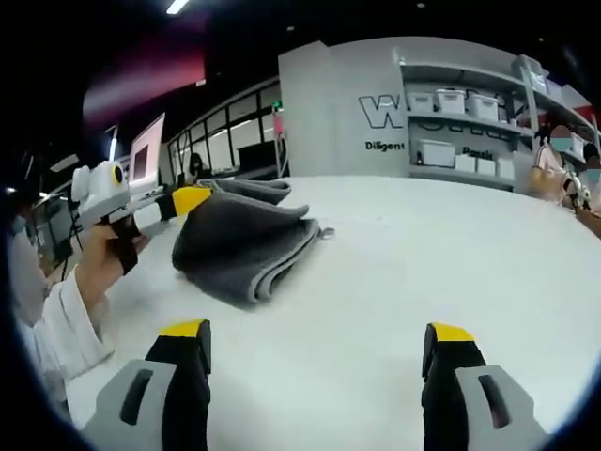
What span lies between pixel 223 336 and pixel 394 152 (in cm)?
264.6

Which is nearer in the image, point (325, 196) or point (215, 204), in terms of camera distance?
point (215, 204)

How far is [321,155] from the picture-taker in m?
2.64

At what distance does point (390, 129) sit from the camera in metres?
2.15

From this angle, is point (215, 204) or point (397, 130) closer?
point (215, 204)

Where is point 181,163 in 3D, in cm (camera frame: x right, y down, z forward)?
(-424.8, -231.0, 515.2)

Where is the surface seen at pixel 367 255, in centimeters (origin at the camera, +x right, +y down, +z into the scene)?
(7.7, 3.0, 26.8)

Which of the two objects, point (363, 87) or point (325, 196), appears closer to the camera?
point (325, 196)

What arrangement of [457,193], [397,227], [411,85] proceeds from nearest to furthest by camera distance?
[397,227] → [457,193] → [411,85]

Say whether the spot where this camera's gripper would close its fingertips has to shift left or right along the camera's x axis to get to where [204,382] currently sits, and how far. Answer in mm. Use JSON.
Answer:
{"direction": "left", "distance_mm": 53}

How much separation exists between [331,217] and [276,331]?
11.73 inches

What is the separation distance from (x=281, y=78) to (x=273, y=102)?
0.94 m

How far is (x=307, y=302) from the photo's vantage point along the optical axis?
0.20 meters

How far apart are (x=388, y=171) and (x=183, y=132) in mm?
5862

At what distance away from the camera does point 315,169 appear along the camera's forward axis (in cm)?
275.4

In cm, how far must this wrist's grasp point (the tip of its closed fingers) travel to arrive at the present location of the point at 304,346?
4.5

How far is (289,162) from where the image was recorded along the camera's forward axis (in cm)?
282.6

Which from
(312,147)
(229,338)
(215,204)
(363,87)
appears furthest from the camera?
(312,147)

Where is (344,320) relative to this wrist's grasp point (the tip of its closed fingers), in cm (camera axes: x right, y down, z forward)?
(1.8, 2.4, 3.9)

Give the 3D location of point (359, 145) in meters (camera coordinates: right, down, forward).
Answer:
(0.628, -1.183, 2.413)

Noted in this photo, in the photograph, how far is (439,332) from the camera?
7.7 centimetres

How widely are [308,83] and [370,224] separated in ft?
9.30

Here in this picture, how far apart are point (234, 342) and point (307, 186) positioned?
72.7 centimetres

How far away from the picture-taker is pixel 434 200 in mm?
476

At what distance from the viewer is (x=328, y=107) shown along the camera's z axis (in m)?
2.32

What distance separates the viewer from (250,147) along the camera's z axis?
3.54 meters

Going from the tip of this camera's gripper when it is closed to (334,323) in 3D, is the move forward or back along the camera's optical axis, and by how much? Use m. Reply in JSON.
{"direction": "forward", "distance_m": 0.038}
